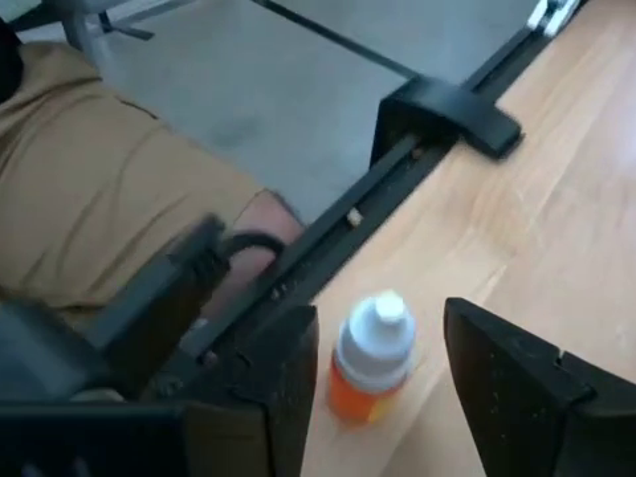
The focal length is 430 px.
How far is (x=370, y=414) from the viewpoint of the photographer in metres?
0.11

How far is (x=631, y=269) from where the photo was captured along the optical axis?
0.492ft

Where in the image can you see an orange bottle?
(370, 358)

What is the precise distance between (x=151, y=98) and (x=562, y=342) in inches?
61.20

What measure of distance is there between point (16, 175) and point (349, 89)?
4.302 feet

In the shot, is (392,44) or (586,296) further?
(392,44)

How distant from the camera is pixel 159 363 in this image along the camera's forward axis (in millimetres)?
95

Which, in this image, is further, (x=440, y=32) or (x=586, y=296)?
(x=440, y=32)

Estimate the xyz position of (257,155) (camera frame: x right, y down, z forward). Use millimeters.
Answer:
(-181, -253, 1322)

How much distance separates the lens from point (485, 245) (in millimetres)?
153

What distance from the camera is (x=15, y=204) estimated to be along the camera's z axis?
1.395ft

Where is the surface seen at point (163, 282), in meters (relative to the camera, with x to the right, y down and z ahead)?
(-0.033, 0.009, 0.093)

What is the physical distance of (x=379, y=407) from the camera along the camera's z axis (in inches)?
4.15

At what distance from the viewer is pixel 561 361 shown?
6.9 cm

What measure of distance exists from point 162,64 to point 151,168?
4.347 feet

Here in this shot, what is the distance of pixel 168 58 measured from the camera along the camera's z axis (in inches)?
63.86

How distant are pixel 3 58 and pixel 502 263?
0.53m

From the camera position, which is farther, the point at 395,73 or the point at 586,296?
the point at 395,73
